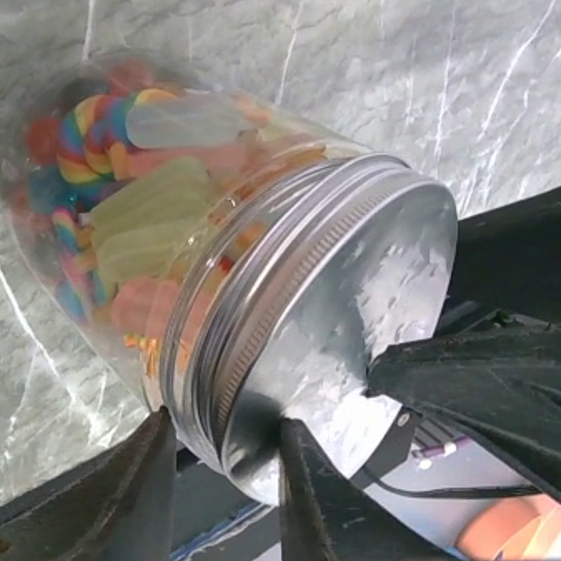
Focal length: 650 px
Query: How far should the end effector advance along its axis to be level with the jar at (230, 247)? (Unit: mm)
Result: 17 mm
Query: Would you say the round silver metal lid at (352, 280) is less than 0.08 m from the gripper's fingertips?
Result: yes
